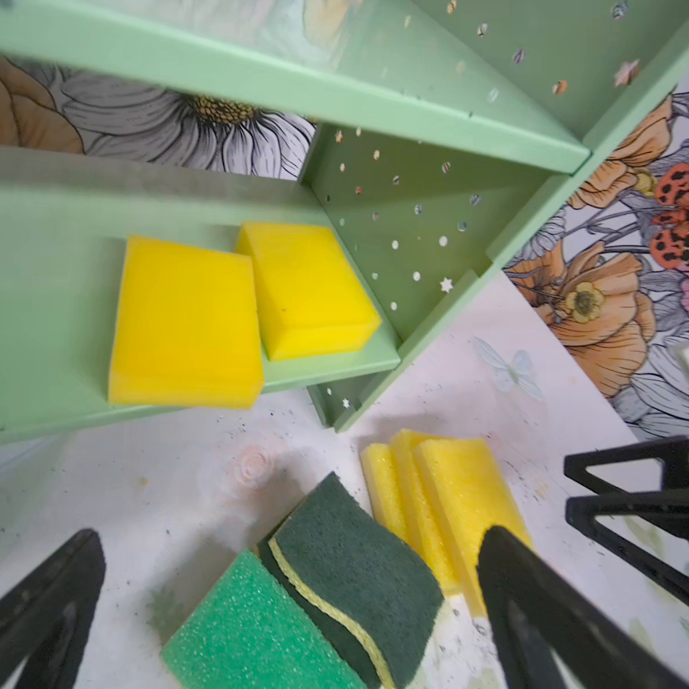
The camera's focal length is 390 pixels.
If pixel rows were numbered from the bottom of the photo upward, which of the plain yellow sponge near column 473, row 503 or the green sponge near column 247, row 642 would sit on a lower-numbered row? The green sponge
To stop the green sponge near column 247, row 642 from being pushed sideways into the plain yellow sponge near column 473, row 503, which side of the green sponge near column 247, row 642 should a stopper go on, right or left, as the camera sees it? Right
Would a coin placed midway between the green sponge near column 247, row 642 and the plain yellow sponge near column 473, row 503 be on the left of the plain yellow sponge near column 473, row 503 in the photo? Yes
